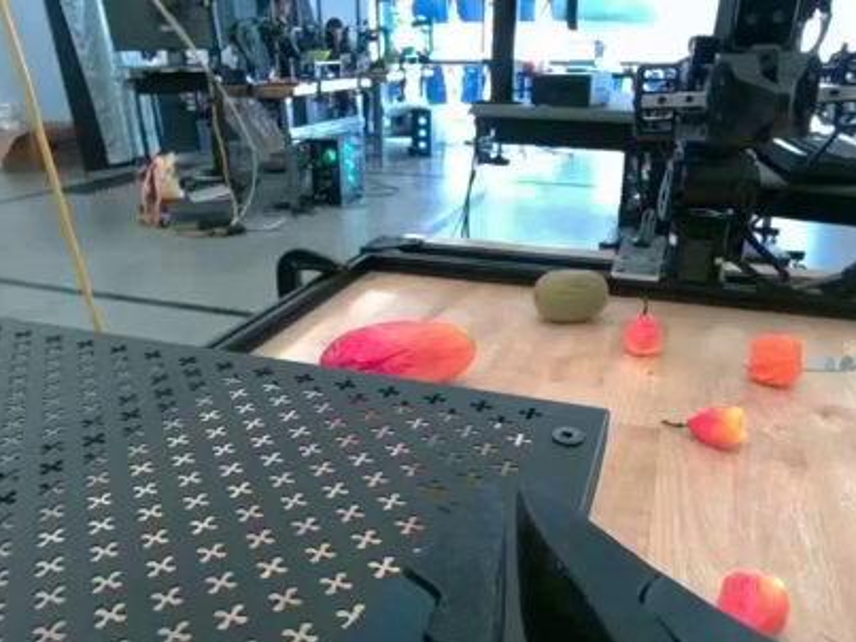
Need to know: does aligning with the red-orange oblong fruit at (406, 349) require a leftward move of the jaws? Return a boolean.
true
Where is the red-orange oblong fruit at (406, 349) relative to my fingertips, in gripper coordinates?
left: 0.035 m; down: 0.088 m; forward: 0.385 m
